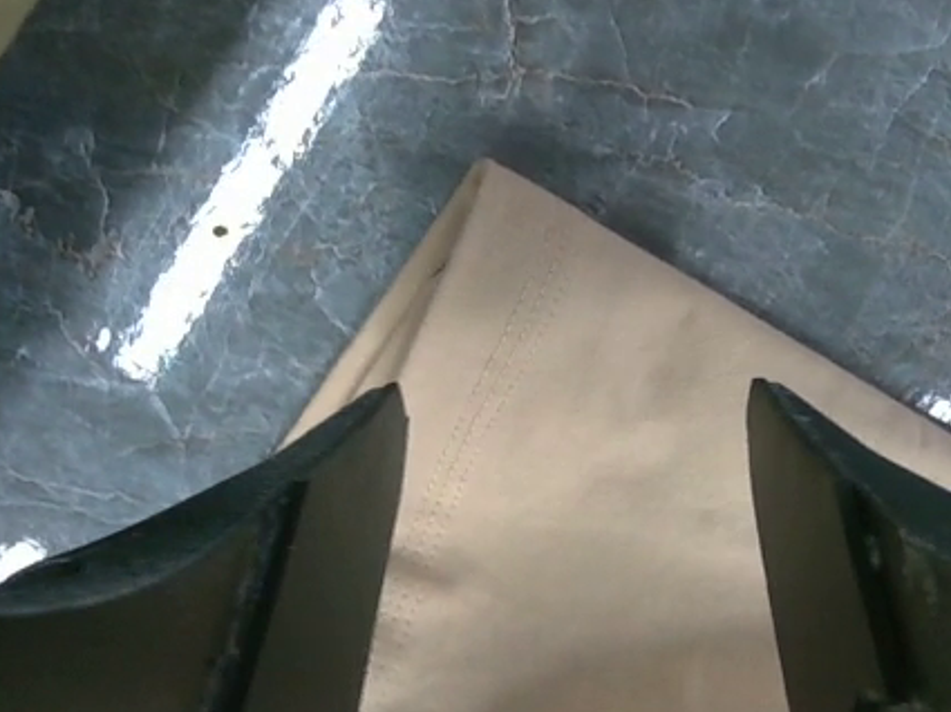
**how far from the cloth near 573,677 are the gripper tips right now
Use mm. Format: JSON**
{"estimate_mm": 95}

